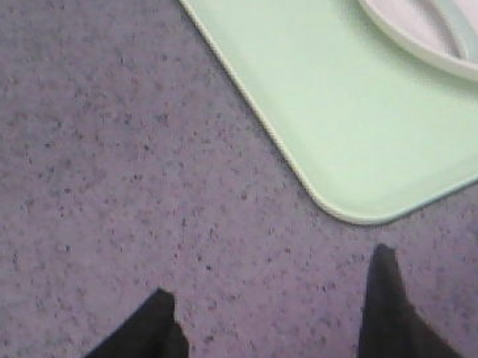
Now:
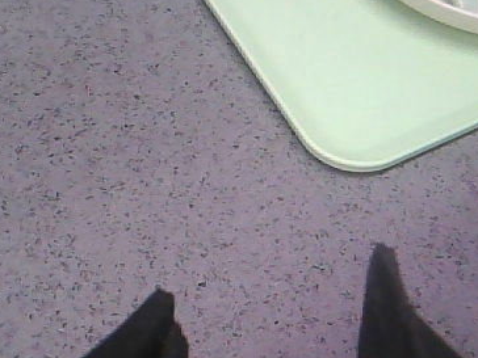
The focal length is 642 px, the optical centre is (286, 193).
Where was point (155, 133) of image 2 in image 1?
[164, 183]
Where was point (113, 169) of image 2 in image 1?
[123, 221]
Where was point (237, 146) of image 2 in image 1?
[245, 196]
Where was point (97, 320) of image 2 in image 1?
out of view
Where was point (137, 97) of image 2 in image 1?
[146, 147]
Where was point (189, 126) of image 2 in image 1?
[198, 176]
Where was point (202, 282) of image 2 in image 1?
[210, 336]
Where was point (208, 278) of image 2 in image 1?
[215, 332]
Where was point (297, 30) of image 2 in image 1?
[304, 79]
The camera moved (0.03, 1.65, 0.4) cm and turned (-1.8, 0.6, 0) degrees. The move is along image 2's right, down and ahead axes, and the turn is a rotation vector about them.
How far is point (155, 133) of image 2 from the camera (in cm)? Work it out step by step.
In image 1: (164, 183)
Lens distortion: small
With the camera's turn undone = (164, 183) rotated by (1.8, -0.6, 0) degrees = (157, 163)
Shift in y = 163 − 133 = 30 px
Pixels from centre = 163 − 193 = -30 px
Depth = (focal length × move down − pixels from centre × move ahead) ÷ shift = (642 × 1.65 − (-30) × 0.4) ÷ 30 = (1059.3 − (-12)) ÷ 30 = 1071.3 ÷ 30 = 35.7 cm
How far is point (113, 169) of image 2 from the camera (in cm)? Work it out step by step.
In image 1: (123, 221)
Lens distortion: small
With the camera's turn undone = (123, 221) rotated by (1.8, -0.6, 0) degrees = (116, 201)
Shift in y = 201 − 169 = 32 px
Pixels from centre = 201 − 193 = 8 px
Depth = (focal length × move down − pixels from centre × move ahead) ÷ shift = (642 × 1.65 − 8 × 0.4) ÷ 32 = (1059.3 − 3.2) ÷ 32 = 1056.1 ÷ 32 = 33.0 cm
